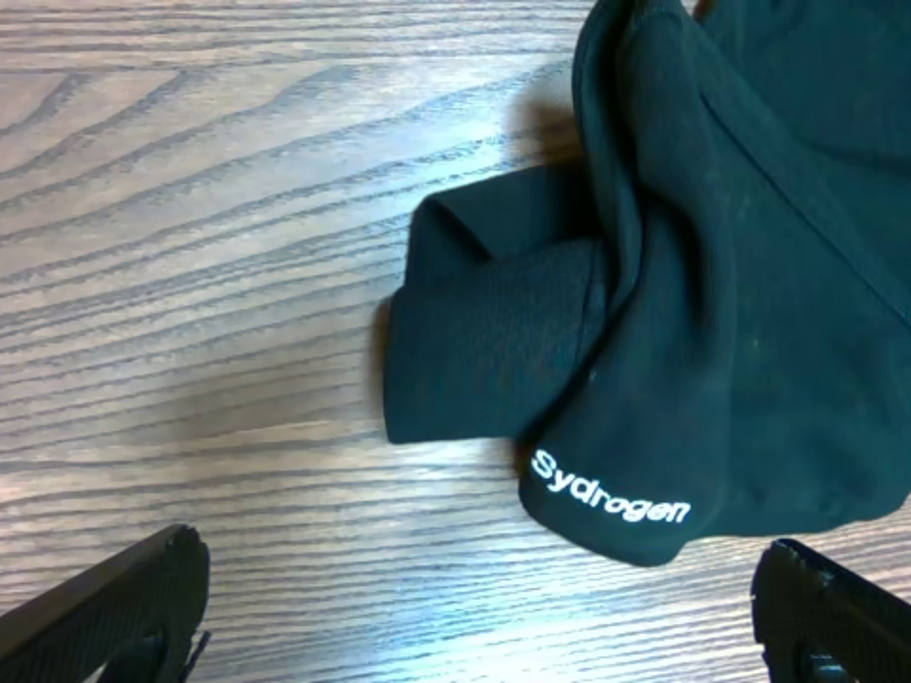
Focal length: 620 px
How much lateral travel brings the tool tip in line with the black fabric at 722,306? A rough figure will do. Should be 0.06 m to the right.
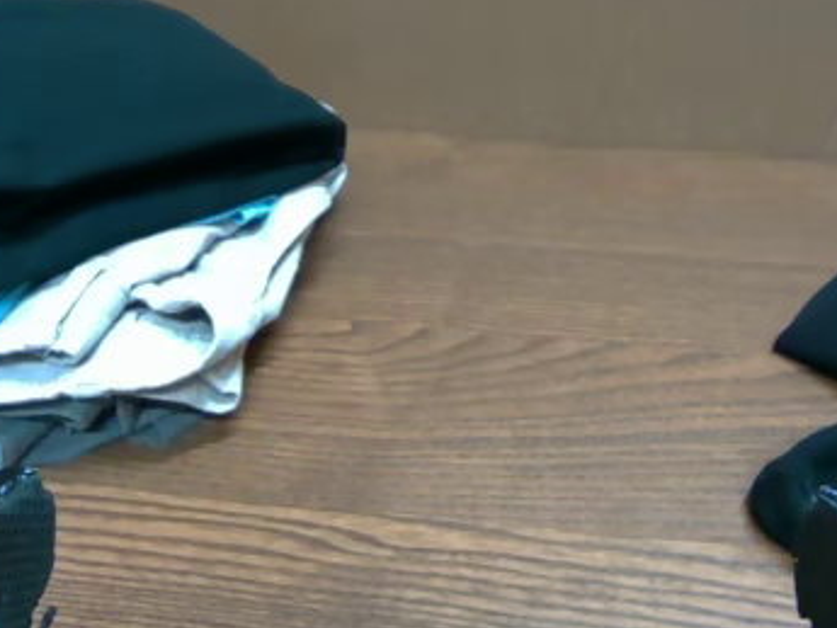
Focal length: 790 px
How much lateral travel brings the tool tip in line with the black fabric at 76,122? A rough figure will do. Should be 0.15 m to the left.
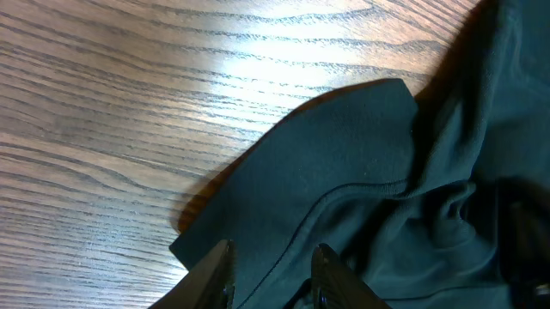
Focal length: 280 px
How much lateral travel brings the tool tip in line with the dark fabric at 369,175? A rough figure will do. Should be 0.06 m to the right.
